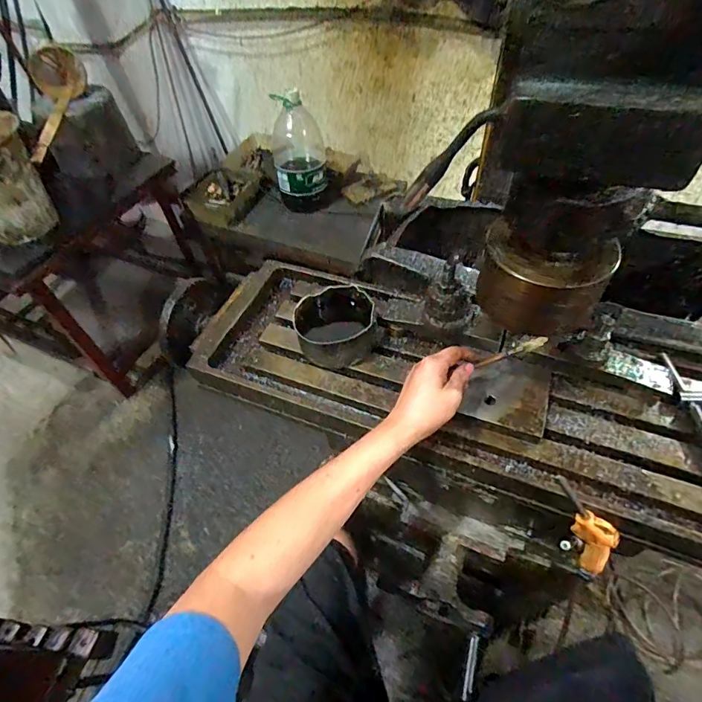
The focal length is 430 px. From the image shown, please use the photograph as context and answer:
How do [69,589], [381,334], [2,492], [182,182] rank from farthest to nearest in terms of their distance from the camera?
[182,182], [2,492], [69,589], [381,334]

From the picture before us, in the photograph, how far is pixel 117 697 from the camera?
23.9 cm

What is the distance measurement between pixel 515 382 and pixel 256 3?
5.442ft

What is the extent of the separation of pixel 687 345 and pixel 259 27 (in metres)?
1.726

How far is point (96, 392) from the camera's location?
1.689m

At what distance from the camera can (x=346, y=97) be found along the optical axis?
1607 millimetres

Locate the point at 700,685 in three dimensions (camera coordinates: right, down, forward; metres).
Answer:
(0.883, 0.845, 1.083)

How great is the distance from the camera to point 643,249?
0.651 meters

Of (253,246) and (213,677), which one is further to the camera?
(253,246)

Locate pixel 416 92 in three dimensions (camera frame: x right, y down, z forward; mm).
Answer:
(228, -905, 1500)

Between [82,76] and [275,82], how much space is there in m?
0.671

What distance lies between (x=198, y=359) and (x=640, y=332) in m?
0.600

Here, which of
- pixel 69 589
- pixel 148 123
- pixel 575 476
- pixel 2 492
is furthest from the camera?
pixel 148 123

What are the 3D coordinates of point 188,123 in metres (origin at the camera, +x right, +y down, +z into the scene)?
(-0.727, -1.016, 1.915)

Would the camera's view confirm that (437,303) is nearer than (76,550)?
Yes

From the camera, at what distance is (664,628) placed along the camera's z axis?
1096 millimetres

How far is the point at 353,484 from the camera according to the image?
0.404 metres

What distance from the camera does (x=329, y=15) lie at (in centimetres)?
141.2

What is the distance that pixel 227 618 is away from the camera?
317 mm

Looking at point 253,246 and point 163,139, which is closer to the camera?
point 253,246

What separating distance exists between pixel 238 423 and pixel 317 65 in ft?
4.367

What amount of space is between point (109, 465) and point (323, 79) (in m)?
1.601

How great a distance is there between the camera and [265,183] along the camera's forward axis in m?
1.573
